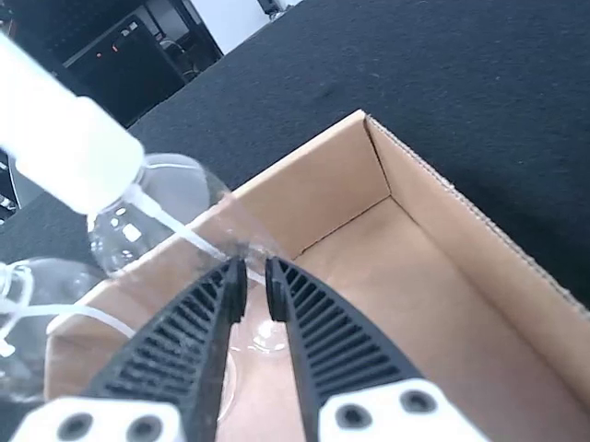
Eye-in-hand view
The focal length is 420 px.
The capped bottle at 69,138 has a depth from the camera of 10 cm.
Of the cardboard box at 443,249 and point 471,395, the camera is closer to point 471,395.
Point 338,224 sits 19 cm from the camera.
